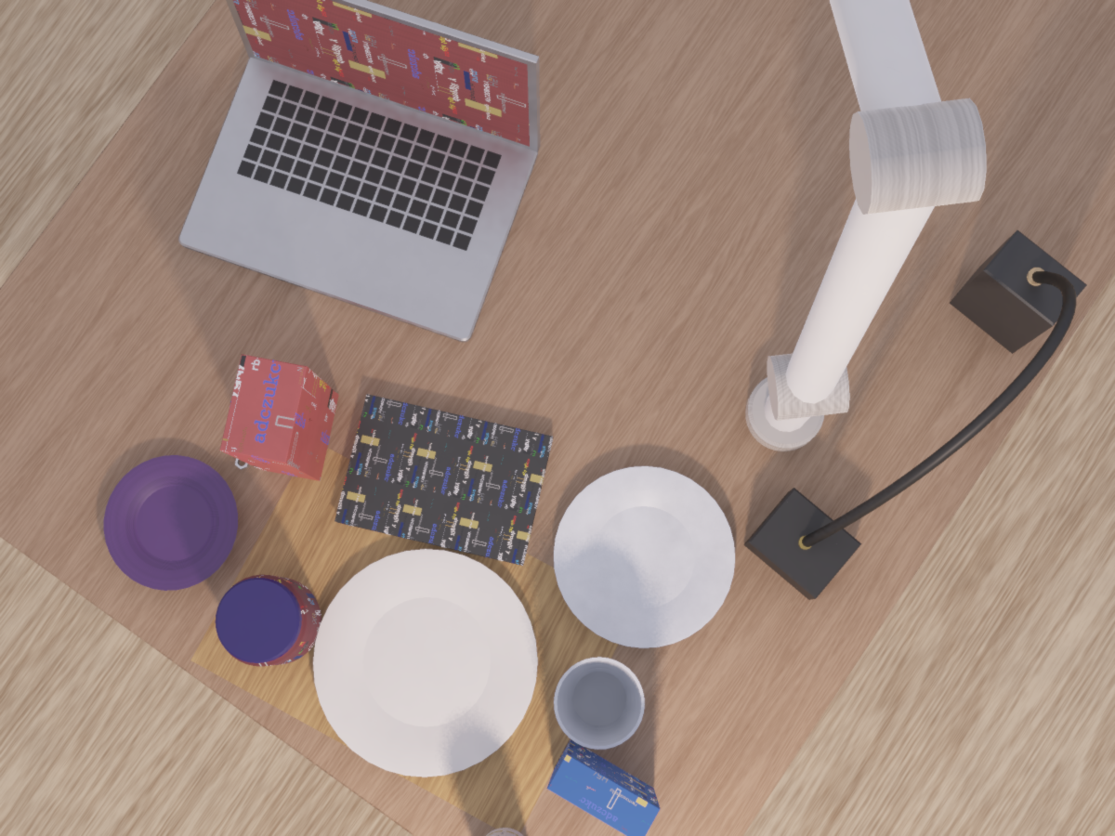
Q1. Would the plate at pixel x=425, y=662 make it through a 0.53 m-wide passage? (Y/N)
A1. Y

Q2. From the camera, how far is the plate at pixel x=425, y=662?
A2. about 1.56 m

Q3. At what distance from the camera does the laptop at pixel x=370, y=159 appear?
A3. about 1.62 m

